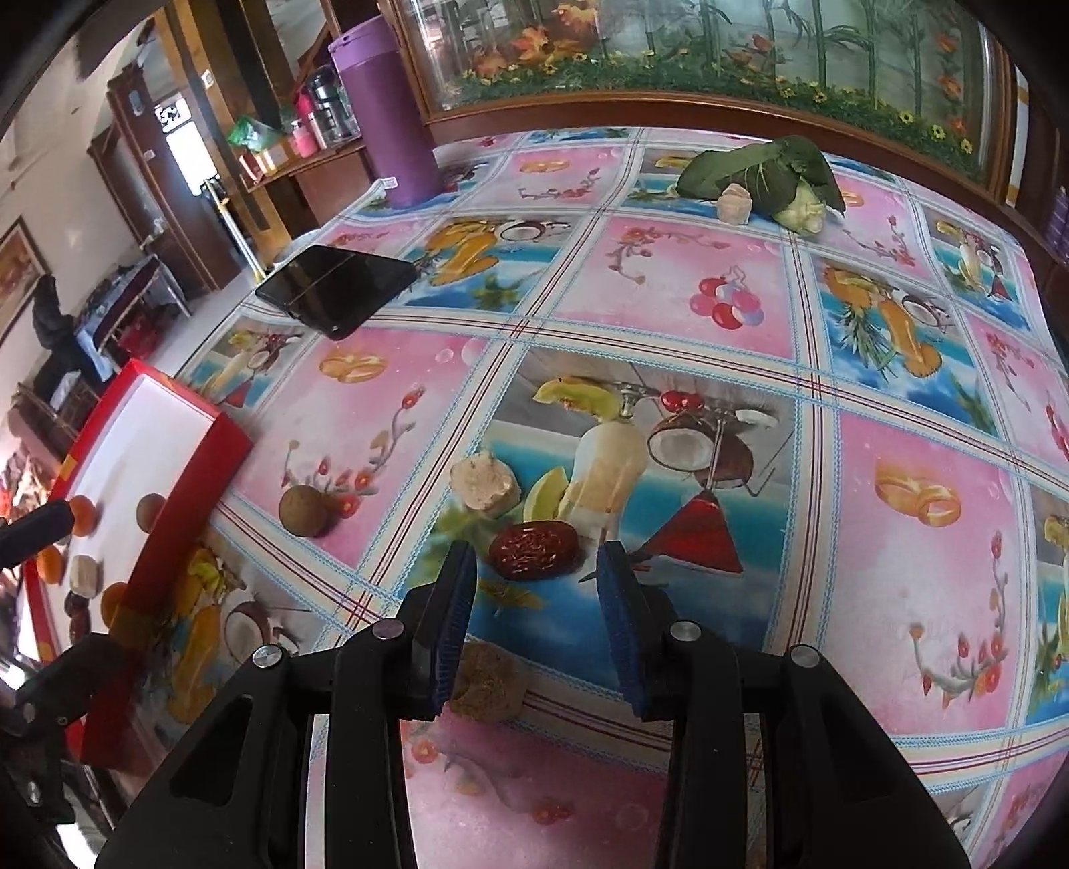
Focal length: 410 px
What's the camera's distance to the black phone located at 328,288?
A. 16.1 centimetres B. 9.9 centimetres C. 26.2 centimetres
C
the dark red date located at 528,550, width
1.8 centimetres
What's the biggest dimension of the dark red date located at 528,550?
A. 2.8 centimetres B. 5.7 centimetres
A
